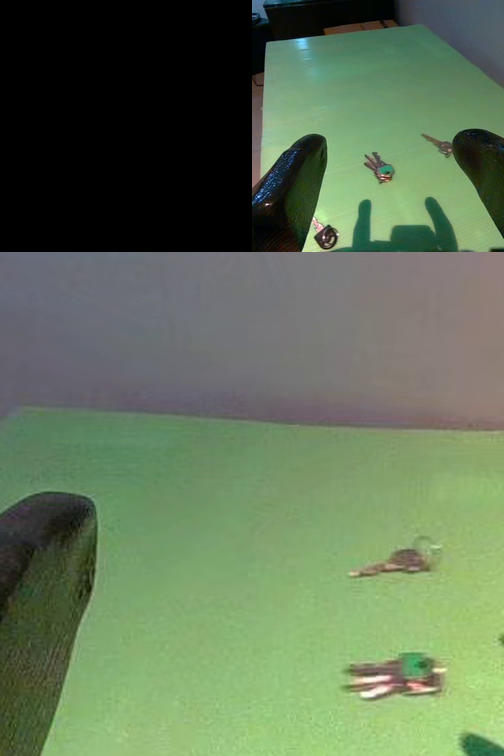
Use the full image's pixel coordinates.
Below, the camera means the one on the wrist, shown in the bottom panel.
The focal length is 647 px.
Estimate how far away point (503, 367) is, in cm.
58.6
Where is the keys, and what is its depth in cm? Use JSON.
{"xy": [396, 673], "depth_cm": 37.4}
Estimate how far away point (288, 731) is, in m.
0.346
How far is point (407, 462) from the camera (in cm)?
56.6
